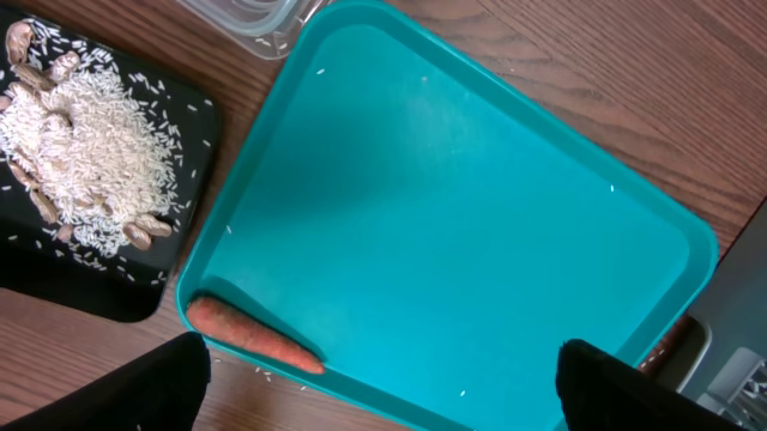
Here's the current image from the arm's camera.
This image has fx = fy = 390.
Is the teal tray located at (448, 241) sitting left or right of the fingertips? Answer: That's right.
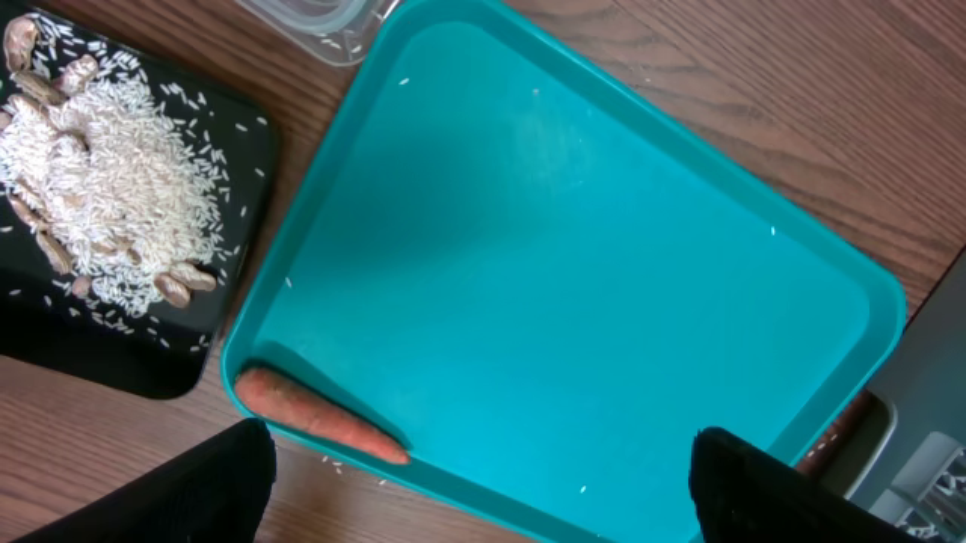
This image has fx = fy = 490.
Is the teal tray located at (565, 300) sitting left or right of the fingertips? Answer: That's right.
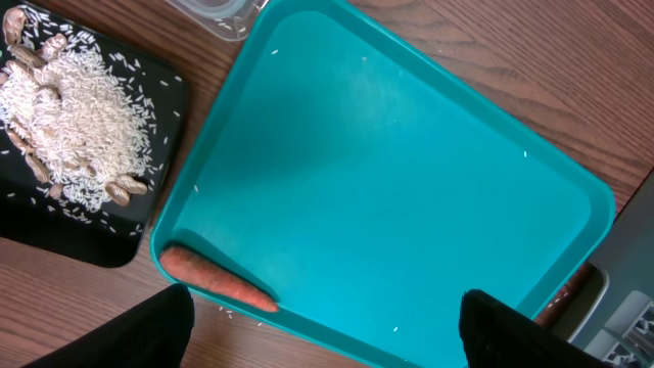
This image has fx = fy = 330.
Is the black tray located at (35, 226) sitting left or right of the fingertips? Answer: That's left.
